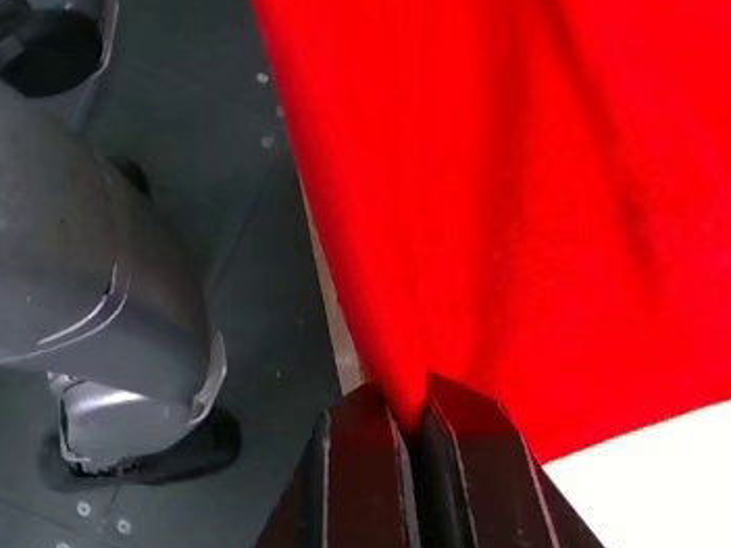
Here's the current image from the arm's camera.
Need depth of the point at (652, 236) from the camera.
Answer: 11.5 cm
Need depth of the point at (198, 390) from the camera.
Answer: 46.1 cm
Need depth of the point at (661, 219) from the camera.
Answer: 11.5 cm
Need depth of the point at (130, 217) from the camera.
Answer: 35.1 cm
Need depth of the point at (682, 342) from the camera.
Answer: 11.1 cm
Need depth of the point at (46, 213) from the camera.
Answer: 29.8 cm
